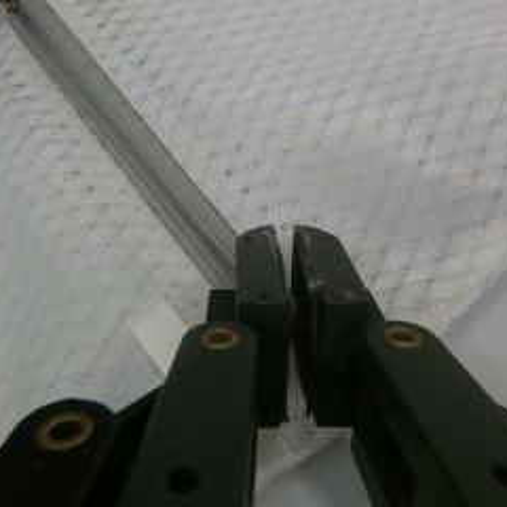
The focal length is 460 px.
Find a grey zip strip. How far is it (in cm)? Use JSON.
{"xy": [203, 233], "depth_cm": 10.5}
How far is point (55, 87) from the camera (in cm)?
14.5
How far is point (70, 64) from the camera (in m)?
0.150
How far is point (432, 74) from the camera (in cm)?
13.7
